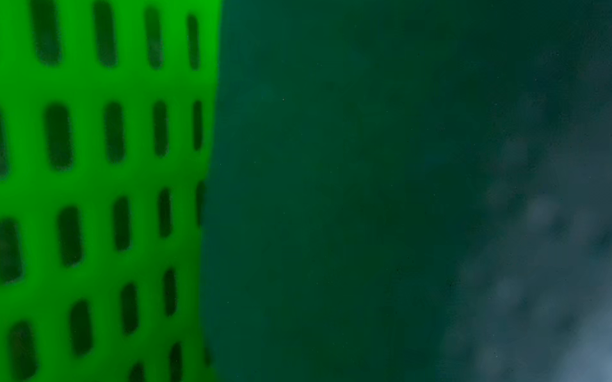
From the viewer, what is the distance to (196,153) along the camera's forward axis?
7.8cm

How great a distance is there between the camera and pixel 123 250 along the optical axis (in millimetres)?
71

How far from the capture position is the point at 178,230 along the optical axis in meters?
0.077

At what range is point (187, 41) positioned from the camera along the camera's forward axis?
7.5 cm

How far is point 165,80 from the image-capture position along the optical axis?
0.073 metres

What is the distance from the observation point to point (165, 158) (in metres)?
0.074

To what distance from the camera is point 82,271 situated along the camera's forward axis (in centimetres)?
6.7
